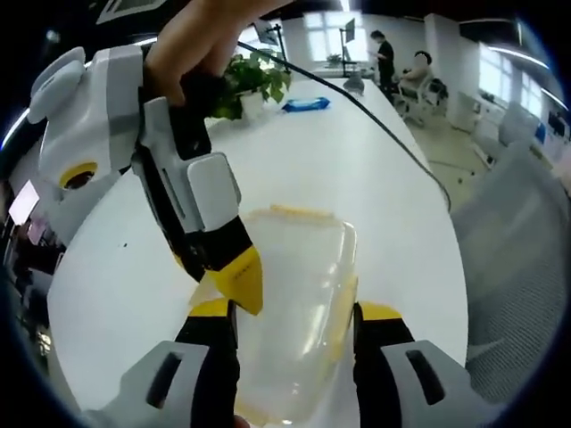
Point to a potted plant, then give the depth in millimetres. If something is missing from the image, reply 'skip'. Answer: column 250, row 85, 512 mm
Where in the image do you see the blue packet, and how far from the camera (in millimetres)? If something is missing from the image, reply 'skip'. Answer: column 303, row 105, 627 mm
